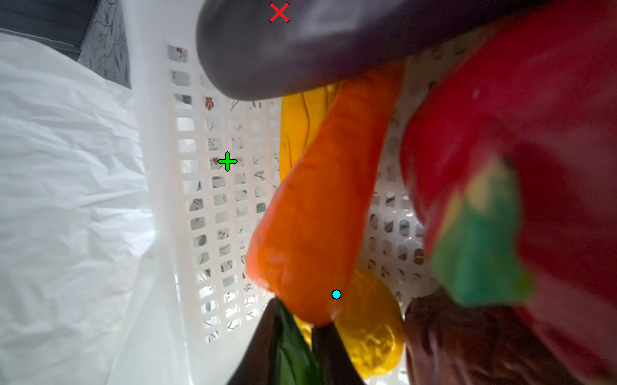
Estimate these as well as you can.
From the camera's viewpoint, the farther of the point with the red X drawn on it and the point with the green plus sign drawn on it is the point with the green plus sign drawn on it.
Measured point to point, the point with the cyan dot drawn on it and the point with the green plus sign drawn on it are 4 inches apart.
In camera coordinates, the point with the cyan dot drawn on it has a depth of 3 inches.
